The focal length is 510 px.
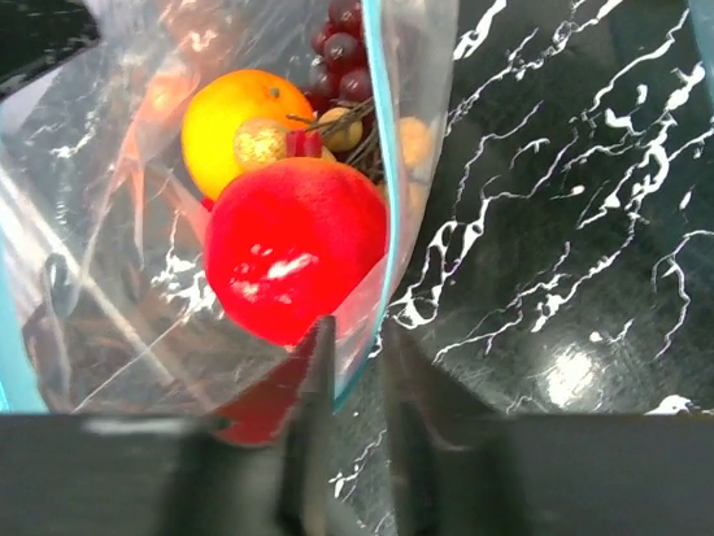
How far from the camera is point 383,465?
34.3 centimetres

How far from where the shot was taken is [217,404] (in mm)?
384

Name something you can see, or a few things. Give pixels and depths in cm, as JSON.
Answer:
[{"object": "apple", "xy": [295, 264], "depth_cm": 17.2}]

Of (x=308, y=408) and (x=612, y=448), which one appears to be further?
(x=308, y=408)

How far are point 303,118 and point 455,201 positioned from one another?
0.409ft

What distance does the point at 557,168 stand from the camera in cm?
31.6

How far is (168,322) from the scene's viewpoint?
404 mm

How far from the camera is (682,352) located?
289 mm

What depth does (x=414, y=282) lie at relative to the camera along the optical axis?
0.342 metres

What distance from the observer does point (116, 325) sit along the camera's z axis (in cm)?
41.5

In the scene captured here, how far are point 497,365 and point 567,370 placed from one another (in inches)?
1.64

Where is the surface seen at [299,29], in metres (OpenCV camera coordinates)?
(-0.044, -0.180, 0.380)

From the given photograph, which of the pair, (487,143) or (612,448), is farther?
(487,143)

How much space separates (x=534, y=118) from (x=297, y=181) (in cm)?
20.4

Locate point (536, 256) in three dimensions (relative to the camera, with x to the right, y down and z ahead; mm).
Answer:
(113, -7, 317)

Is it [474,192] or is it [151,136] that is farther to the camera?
[151,136]

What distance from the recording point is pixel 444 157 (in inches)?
13.39

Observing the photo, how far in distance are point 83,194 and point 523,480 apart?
1.585 ft
